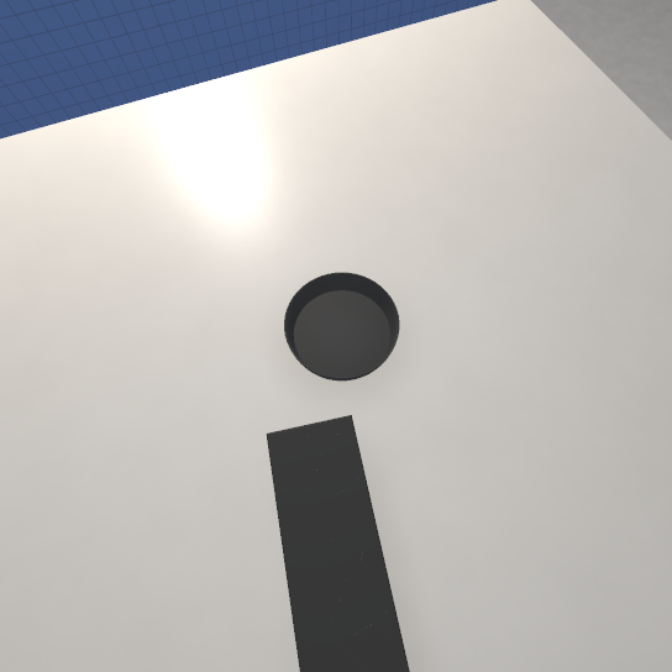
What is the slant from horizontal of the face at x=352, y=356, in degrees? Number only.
0
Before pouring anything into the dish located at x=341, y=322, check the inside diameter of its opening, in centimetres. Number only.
11.2
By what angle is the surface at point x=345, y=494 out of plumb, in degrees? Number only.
90
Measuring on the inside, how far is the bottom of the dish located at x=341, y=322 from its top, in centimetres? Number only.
2.7
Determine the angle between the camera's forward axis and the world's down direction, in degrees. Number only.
22
